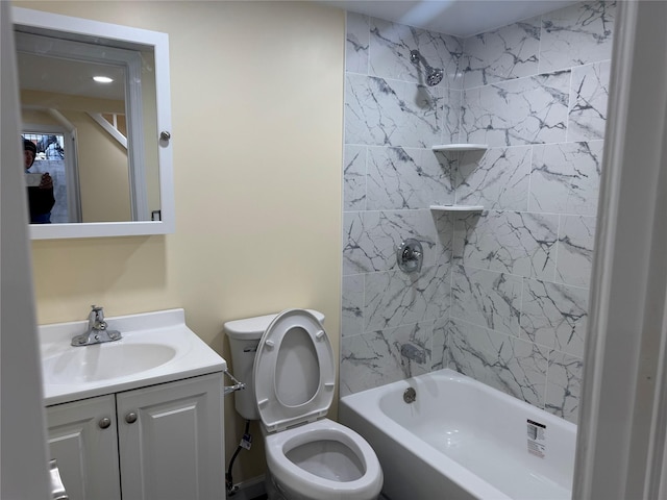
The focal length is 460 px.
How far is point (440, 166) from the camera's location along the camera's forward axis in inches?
108

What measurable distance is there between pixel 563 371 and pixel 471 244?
834 mm

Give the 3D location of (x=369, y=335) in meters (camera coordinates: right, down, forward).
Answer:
(0.20, 0.48, 2.61)

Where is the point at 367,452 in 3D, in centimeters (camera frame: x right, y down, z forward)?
(14, 85, 195)

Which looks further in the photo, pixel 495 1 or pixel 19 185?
pixel 495 1

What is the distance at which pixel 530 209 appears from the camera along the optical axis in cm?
239

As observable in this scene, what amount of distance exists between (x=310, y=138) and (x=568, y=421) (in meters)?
1.90

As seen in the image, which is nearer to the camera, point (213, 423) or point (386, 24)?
point (213, 423)

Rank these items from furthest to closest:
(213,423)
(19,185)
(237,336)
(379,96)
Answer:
1. (379,96)
2. (237,336)
3. (213,423)
4. (19,185)

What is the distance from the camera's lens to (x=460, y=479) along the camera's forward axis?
6.06 ft

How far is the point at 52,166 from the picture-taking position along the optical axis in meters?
1.68

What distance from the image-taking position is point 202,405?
1.66 metres

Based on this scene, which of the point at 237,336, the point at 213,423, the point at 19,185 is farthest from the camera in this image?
the point at 237,336

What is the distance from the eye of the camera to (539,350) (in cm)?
239

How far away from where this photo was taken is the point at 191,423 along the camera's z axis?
1644mm

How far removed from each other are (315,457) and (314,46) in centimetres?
194

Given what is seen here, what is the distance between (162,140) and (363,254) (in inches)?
46.0

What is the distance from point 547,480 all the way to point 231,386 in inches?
63.6

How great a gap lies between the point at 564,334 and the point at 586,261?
0.38 meters

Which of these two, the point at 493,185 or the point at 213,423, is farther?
the point at 493,185

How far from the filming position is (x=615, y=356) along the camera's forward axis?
1.70ft

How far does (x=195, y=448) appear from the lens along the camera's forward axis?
5.48ft

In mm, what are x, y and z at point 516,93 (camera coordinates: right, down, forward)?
(959, -823, 2434)
